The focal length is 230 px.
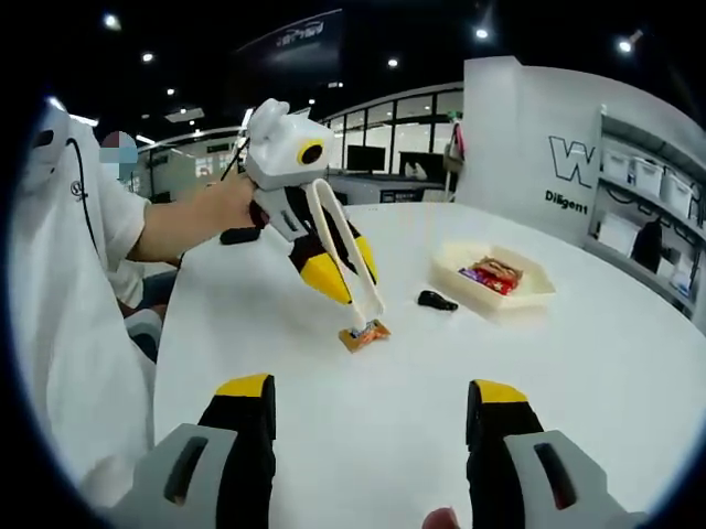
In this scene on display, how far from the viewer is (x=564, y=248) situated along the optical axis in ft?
1.969

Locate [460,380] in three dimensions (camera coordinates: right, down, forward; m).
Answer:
(0.082, 0.091, 0.175)

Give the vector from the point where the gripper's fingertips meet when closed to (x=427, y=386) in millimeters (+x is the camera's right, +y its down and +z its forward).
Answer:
(39, 36, 43)

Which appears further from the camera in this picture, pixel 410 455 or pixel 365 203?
pixel 365 203

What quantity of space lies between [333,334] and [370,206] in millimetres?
683

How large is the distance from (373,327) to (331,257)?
0.082 metres

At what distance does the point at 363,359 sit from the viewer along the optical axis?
0.648 feet

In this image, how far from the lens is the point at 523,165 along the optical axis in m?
1.889

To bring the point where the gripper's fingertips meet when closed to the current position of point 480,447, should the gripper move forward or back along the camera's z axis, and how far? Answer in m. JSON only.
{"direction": "back", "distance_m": 0.069}

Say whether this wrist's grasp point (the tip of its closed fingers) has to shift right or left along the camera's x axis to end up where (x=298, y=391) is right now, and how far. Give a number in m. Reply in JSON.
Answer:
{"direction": "left", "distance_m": 0.064}

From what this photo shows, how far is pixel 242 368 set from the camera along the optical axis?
17.3 centimetres

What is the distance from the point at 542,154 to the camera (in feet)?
5.573

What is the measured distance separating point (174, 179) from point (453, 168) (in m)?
5.329

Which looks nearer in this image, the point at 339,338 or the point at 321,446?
the point at 321,446

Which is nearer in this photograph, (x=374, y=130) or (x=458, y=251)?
(x=458, y=251)

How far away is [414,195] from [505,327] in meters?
2.379

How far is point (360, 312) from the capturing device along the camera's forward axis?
0.206m

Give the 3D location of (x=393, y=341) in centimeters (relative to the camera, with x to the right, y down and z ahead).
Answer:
(2.7, 6.5, 22.1)

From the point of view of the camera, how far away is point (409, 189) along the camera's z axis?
7.673 ft

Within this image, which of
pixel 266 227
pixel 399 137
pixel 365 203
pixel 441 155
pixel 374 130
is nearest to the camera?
pixel 266 227

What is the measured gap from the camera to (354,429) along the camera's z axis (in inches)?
5.33

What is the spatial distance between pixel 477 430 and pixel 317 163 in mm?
227

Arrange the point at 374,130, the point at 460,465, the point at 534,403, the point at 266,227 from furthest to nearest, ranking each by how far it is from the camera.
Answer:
the point at 374,130
the point at 266,227
the point at 534,403
the point at 460,465

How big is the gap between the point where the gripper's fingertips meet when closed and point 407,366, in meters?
0.073

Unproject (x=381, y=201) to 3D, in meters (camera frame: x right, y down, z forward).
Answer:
(0.154, -0.734, 2.249)

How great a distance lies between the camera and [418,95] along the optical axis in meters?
3.198

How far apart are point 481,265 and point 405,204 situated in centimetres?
63.1
